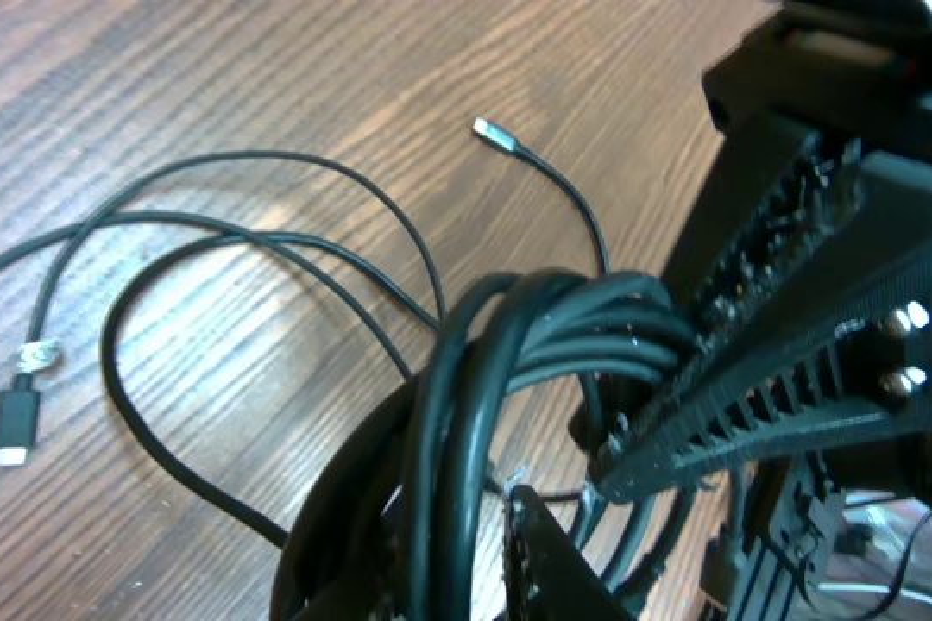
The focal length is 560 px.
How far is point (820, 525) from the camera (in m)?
0.393
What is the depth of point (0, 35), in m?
0.229
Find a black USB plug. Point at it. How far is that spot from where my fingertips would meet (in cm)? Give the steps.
Where the fingertips would meet: pixel (470, 509), depth ≈ 9.5 cm
Black USB plug: pixel (19, 399), depth ≈ 20.7 cm
Ahead = object depth - fingertip depth = 20.7 - 9.5 = 11.2 cm
Right of the fingertips ≈ -17.0 cm
Down from the fingertips ≈ -0.1 cm
Distance = √(ahead² + right² + down²) = √(11.2² + (-17.0)² + (-0.1)²) = 20.4 cm
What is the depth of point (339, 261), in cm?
28.6
